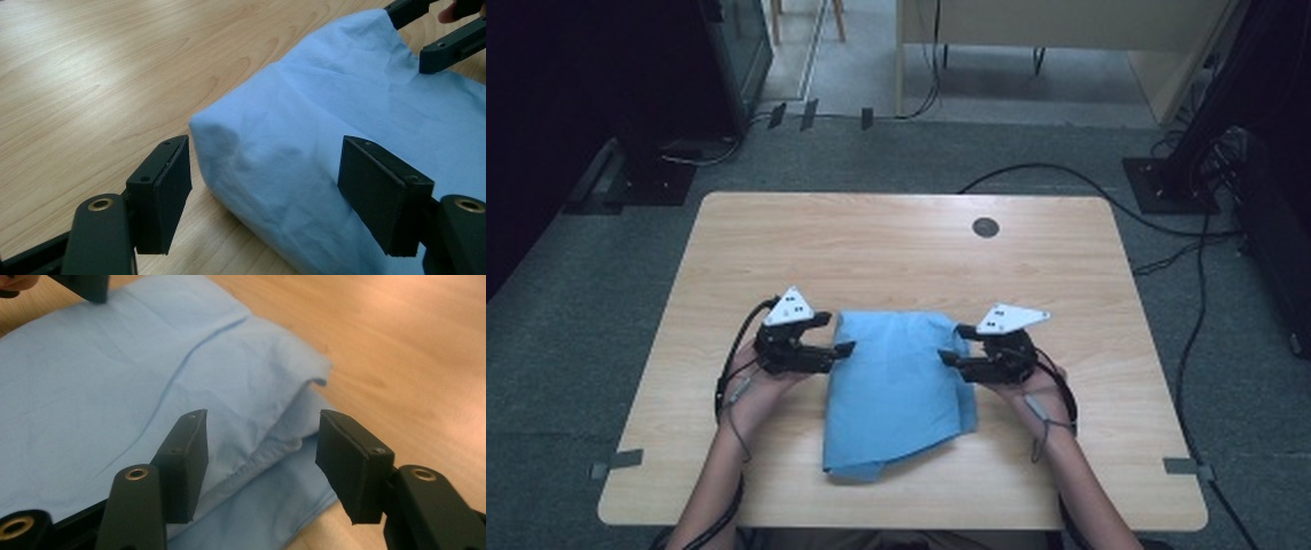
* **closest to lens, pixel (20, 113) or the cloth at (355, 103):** The cloth at (355, 103).
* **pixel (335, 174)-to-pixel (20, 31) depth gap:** 5.6 inches.
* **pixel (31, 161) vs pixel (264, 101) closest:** Pixel (264, 101).
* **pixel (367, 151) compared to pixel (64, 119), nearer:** Pixel (367, 151).
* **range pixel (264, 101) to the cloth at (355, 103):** 2.6 inches.
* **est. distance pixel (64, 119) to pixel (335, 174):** 7.2 inches.
